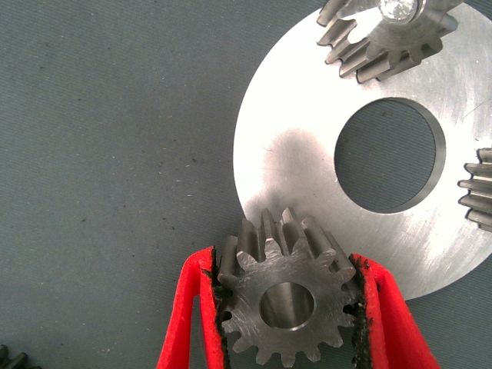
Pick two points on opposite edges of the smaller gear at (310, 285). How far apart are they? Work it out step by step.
Real size ≈ 3.3 cm
Opposite edges: (232, 293), (353, 281)
Size in the image = √((353 - 232)² + (293 - 281)²) = 122 px
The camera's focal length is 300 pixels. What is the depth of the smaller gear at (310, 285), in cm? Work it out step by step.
Depth = focal length × real size / size in the image = 300 × 3.3 / 122 = 8.1 cm
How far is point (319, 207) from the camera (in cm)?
13.5
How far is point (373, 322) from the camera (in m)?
0.07
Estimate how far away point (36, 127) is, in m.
0.13
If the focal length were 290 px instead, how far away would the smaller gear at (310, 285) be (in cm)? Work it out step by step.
Depth = focal length × real size / size in the image = 290 × 3.3 / 122 = 7.8 cm
